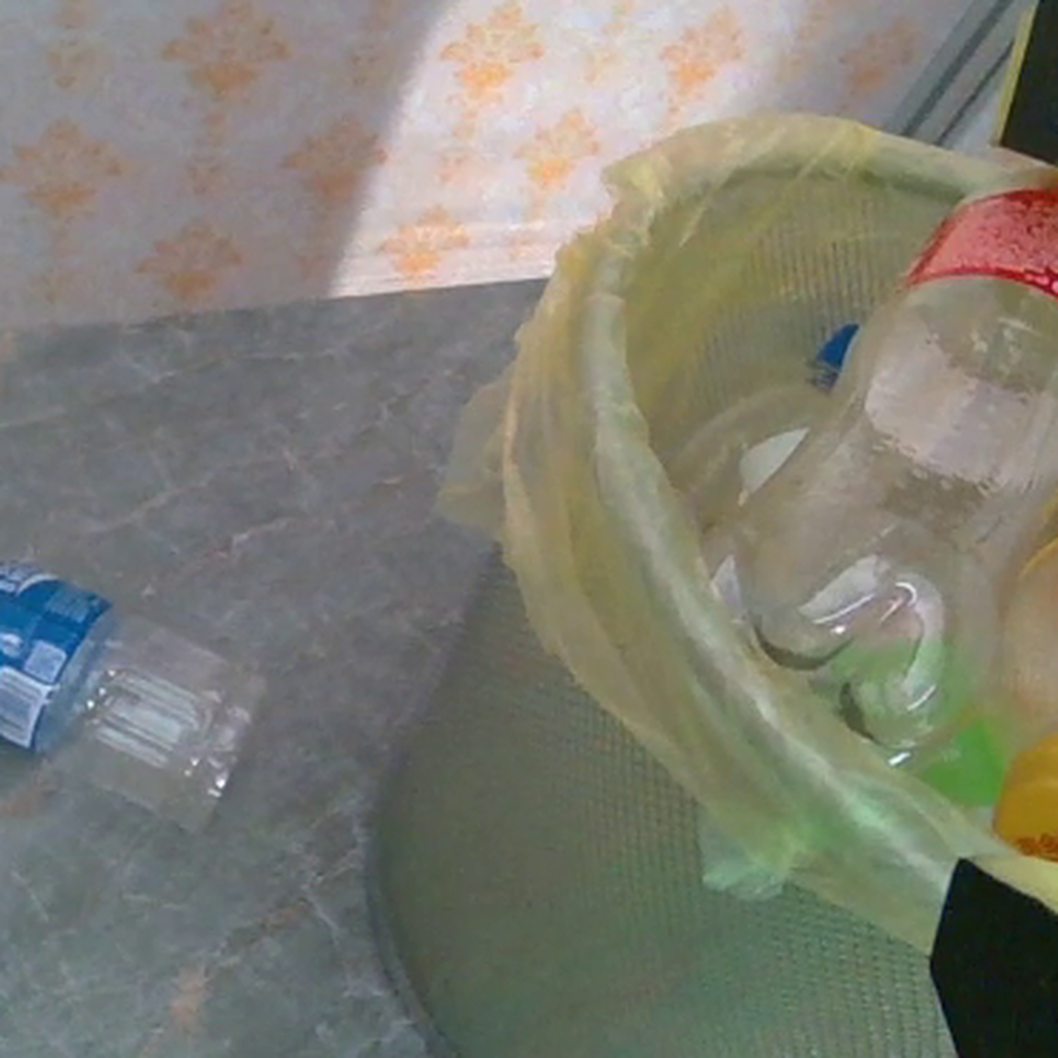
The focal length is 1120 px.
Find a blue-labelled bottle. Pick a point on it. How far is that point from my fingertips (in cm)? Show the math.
Where the fingertips would meet: pixel (384, 917), depth ≈ 9.4 cm
Blue-labelled bottle: pixel (32, 658), depth ≈ 40.6 cm
Forward = object depth - fingertip depth = 40.6 - 9.4 = 31.2 cm
Right of the fingertips ≈ -12.4 cm
Down from the fingertips ≈ 2.2 cm
Total distance = √(forward² + right² + down²) = √(31.2² + (-12.4)² + 2.2²) = 33.6 cm
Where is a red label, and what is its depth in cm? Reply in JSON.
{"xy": [1056, 243], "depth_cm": 26.0}
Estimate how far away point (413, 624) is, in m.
0.54
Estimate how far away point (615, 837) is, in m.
0.27
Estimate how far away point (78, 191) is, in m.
0.53
